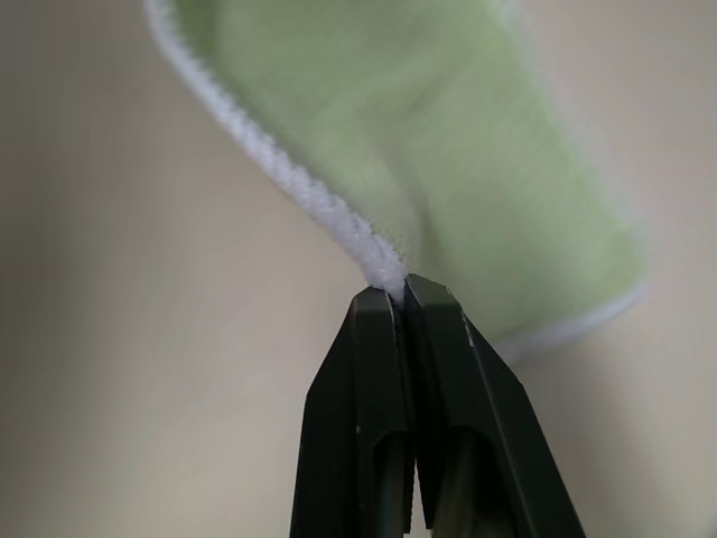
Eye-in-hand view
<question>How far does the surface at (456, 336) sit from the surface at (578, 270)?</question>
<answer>about 6.3 inches</answer>
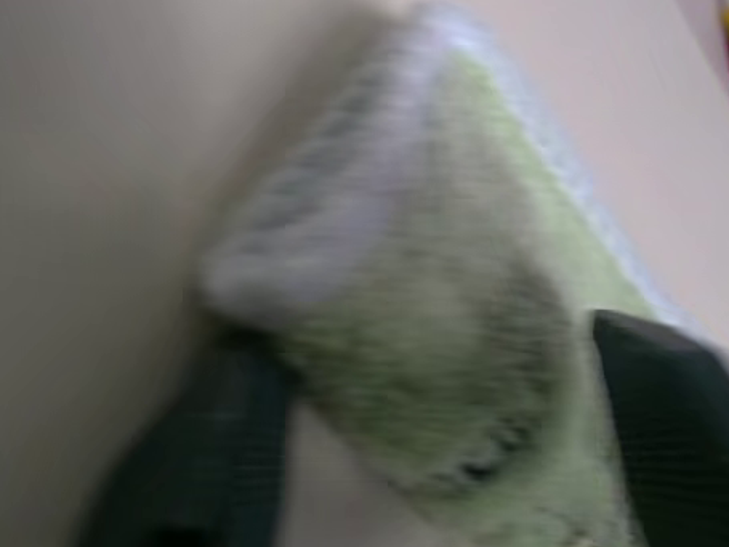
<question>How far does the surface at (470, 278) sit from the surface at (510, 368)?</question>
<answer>about 0.6 inches</answer>
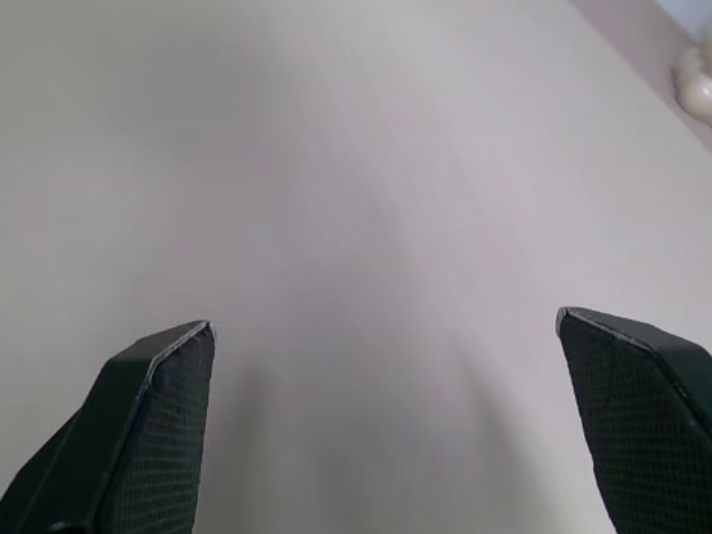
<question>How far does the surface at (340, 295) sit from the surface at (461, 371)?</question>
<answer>about 1.5 inches</answer>
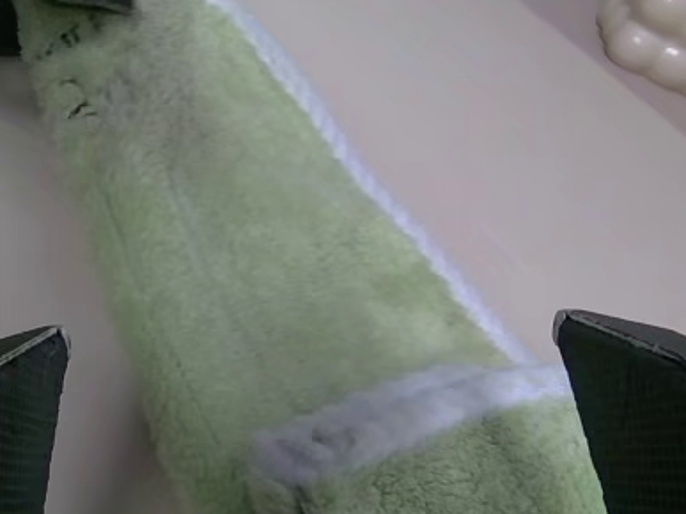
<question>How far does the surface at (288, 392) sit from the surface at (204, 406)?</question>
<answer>about 0.7 inches</answer>
